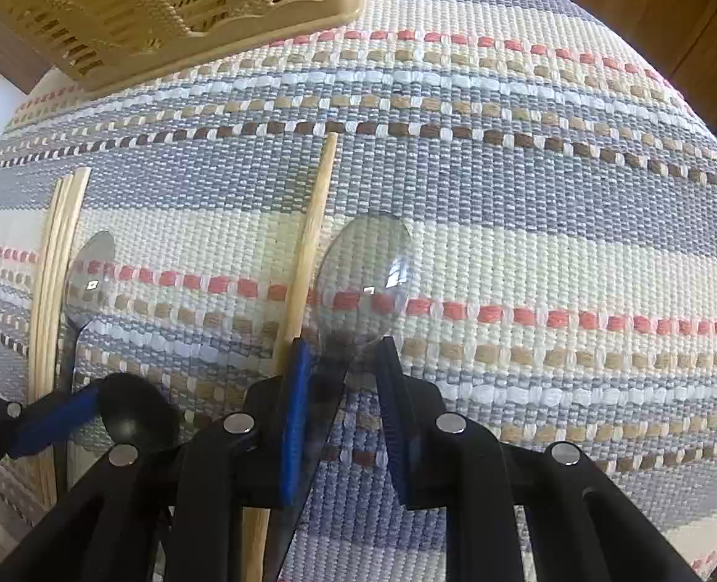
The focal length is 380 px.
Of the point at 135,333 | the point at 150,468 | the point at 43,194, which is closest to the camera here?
the point at 150,468

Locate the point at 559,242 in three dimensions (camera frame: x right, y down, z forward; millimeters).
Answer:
(74, -17, 126)

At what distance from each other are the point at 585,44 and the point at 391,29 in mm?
98

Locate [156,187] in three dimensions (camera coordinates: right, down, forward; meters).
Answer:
(-0.094, -0.047, 0.153)

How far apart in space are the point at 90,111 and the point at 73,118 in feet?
0.062

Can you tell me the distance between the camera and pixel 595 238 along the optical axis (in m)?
0.123

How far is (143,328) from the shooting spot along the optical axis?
5.68 inches

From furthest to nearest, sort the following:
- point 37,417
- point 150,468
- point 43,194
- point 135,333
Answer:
point 43,194
point 135,333
point 37,417
point 150,468

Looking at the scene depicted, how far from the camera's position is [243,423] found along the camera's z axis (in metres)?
0.078

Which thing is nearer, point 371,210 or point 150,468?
point 150,468

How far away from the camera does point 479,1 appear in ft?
0.472

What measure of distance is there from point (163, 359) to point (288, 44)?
0.157 m

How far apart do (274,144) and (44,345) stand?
161 millimetres

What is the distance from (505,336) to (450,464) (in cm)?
6.5

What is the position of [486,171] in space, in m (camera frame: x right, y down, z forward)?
(0.049, -0.044, 0.133)

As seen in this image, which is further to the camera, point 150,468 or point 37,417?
point 37,417

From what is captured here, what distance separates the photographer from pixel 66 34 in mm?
116

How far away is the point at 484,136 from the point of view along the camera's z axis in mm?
134

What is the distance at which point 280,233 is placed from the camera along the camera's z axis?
5.55 inches

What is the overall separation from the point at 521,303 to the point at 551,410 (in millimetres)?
41

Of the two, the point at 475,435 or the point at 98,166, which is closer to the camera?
the point at 475,435

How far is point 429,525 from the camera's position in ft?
0.389

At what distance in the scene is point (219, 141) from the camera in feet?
0.496
